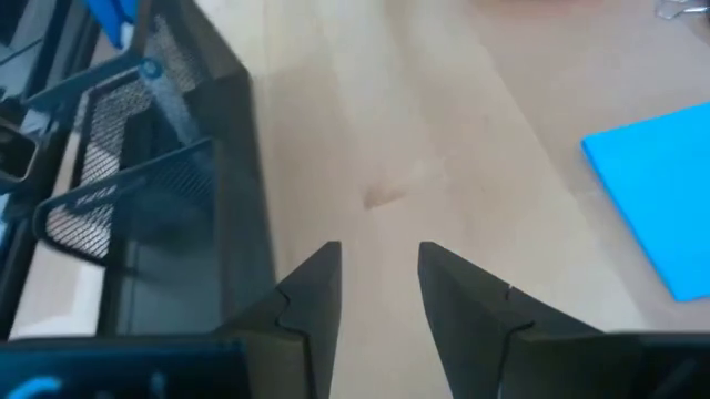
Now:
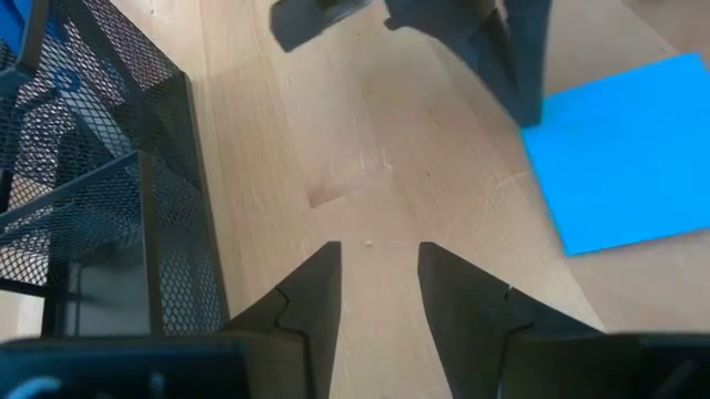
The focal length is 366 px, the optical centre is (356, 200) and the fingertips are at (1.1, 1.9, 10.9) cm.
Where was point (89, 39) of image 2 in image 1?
[175, 32]
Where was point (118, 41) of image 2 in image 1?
[198, 35]
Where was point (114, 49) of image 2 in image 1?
[196, 42]
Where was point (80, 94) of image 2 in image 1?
[161, 81]
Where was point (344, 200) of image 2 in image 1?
[400, 202]
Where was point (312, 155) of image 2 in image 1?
[369, 158]
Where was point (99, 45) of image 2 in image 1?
[183, 38]
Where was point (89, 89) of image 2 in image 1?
[170, 77]
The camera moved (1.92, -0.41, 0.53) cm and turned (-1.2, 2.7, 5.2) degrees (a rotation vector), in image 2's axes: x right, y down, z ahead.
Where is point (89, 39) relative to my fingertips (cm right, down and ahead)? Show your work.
Match in image 1: (175, 32)
Lens distortion: small
With the camera's turn undone = (175, 32) rotated by (1.2, -2.7, -5.2) degrees = (136, 37)
Shift in x = 136 - 89 = 47 px
Pixels from centre = 136 - 356 = -220 px
Depth = (focal length * move right - pixels from centre * move ahead) / shift = (366 * 1.92 - (-220) * 0.53) / 47 = (702.72 - (-116.6)) / 47 = 819.32 / 47 = 17.4 cm
Right of the camera ≈ -12.9 cm
Down from the camera ≈ -7.8 cm
From the fingertips = (right, down, depth) - fingertips = (-12.9, -7.8, 17.4) - (1.1, 1.9, 10.9) = (-14.0, -9.7, 6.5) cm
Between the fingers? no
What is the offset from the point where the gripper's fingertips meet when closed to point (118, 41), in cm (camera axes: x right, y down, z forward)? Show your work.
Match in image 1: (198, 35)
Lens distortion: small
With the camera's turn undone = (198, 35) rotated by (1.2, -2.7, -5.2) degrees = (160, 38)
Shift in x = 160 - 118 = 42 px
Pixels from centre = 160 - 356 = -196 px
Depth = (focal length * move right - pixels from centre * move ahead) / shift = (366 * 1.92 - (-196) * 0.53) / 42 = (702.72 - (-103.88)) / 42 = 806.6 / 42 = 19.2 cm
Right of the camera ≈ -12.7 cm
Down from the camera ≈ -8.5 cm
From the fingertips = (right, down, depth) - fingertips = (-12.7, -8.5, 19.2) - (1.1, 1.9, 10.9) = (-13.8, -10.4, 8.3) cm
Between the fingers? no
